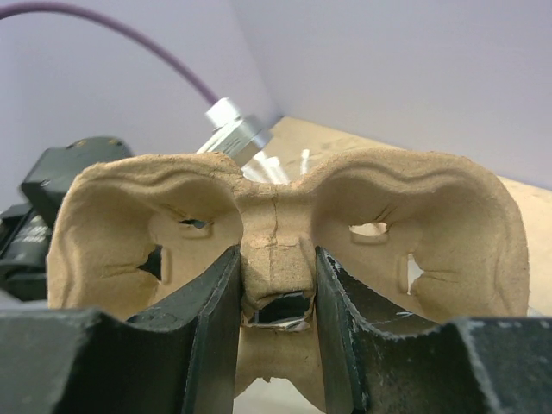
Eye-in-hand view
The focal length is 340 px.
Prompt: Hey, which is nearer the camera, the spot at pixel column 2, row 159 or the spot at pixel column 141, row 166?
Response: The spot at pixel column 141, row 166

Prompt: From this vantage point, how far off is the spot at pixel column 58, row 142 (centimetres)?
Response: Approx. 68.8 cm

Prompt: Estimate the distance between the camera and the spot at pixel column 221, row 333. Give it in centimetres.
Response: Approx. 9.1 cm

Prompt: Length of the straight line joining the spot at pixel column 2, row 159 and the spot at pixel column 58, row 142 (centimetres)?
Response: Approx. 9.8 cm

